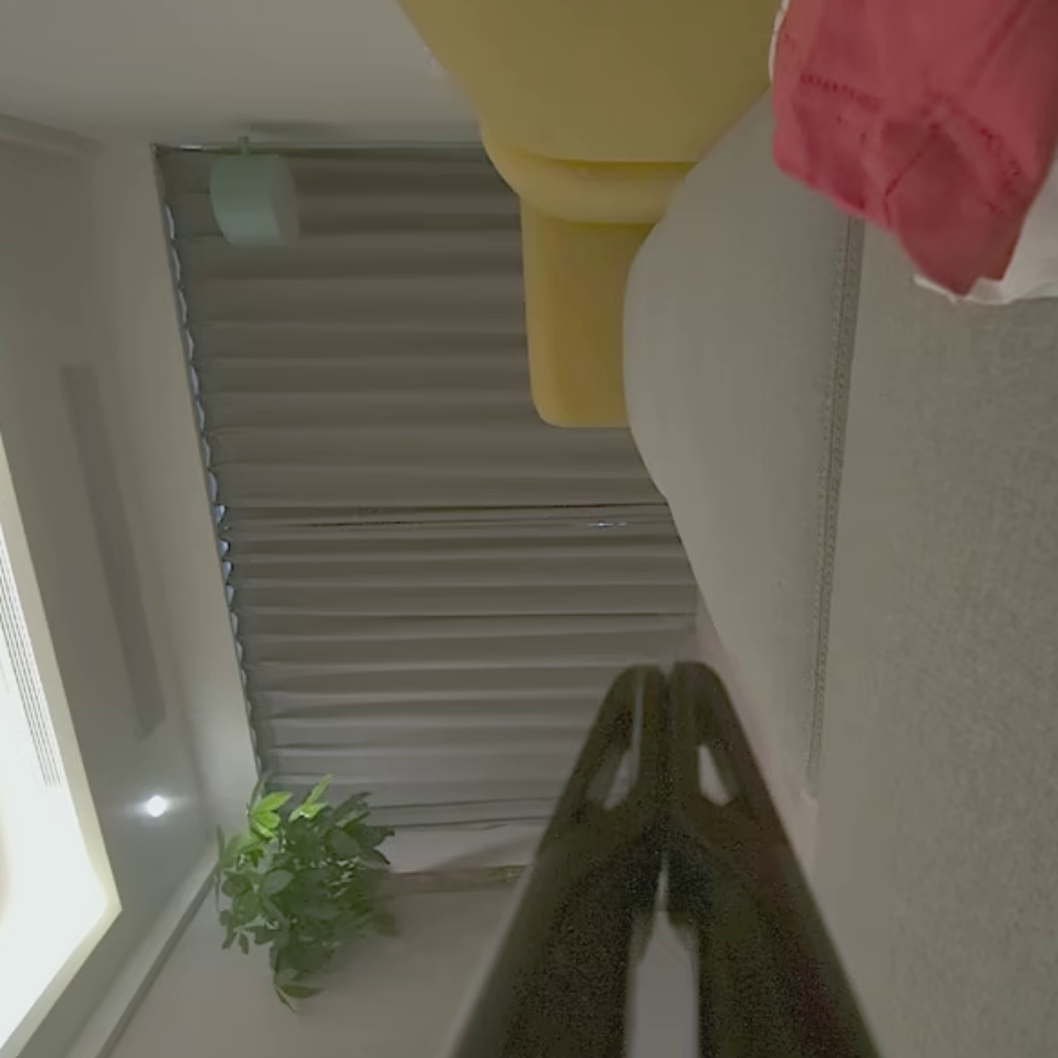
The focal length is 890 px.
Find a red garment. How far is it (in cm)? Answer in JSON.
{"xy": [957, 17], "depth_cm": 12.7}
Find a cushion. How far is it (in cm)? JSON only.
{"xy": [740, 307], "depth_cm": 71.2}
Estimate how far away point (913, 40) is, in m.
0.14
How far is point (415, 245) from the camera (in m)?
3.42
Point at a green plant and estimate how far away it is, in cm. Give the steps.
Pixel: (298, 881)
Edge pixels: (224, 944), (375, 826)
Apparent size = √((375 − 224)² + (944 − 826)²) = 192 px
Physical size ≈ 73.8 cm
Distance = focal length × physical size ÷ apparent size = 890 × 73.8 ÷ 192 = 342.1 cm
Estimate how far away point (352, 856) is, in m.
3.41
